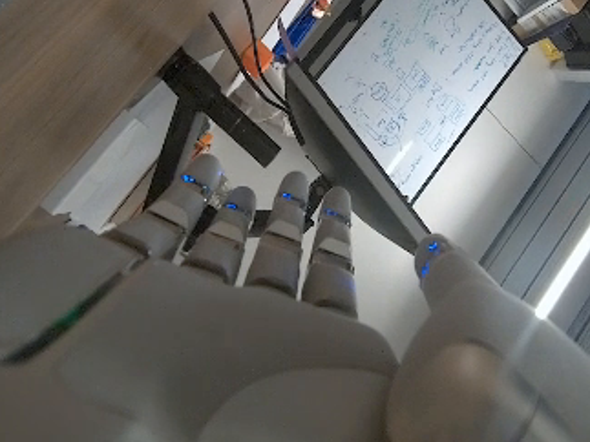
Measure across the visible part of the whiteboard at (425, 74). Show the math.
Real size ≈ 74.2 cm
Edge pixels: (363, 25), (476, 115)
Size in pixels = √((476 − 363)² + (115 − 25)²) = 144 px
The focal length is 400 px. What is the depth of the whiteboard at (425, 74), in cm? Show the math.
Distance = focal length × real size ÷ size in pixels = 400 × 74.2 ÷ 144 = 206.1 cm
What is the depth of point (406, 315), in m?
2.435
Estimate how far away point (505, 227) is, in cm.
248.6
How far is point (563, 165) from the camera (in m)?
2.394
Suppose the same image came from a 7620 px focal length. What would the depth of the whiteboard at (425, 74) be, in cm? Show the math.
Distance = focal length × real size ÷ size in pixels = 7620 × 74.2 ÷ 144 = 3926.4 cm
